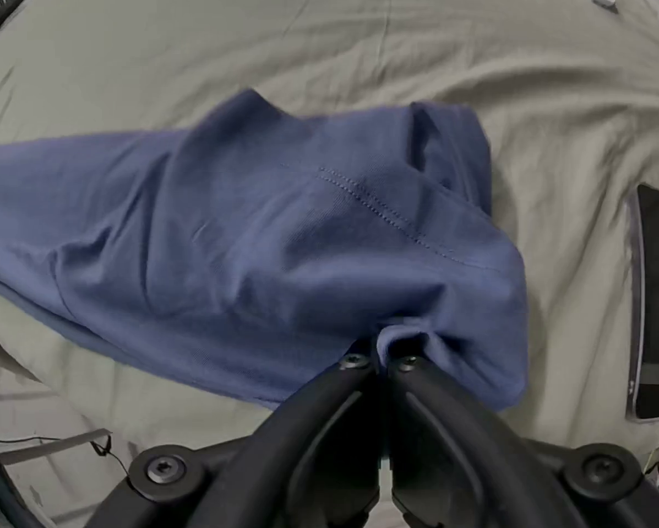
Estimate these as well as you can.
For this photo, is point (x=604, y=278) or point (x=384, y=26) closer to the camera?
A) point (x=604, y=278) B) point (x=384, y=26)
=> A) point (x=604, y=278)
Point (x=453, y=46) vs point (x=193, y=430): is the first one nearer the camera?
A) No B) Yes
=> A) No
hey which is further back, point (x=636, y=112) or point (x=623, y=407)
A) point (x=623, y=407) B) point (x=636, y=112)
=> B) point (x=636, y=112)
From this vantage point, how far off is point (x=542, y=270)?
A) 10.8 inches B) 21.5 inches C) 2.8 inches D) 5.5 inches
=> D) 5.5 inches
